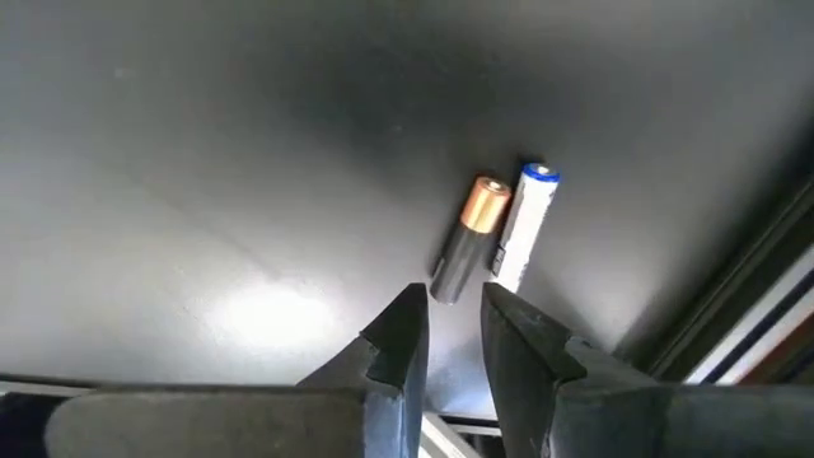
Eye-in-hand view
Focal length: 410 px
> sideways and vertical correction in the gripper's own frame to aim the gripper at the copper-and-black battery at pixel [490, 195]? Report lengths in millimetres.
right by 11 millimetres, up by 26 millimetres
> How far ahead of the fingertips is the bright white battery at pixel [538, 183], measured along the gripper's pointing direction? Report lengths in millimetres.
about 11 millimetres
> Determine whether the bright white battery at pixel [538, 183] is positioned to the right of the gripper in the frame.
yes
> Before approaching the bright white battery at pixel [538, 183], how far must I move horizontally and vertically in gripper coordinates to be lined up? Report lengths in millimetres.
right by 23 millimetres, up by 30 millimetres
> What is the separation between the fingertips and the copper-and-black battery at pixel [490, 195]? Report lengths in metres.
about 0.031 metres
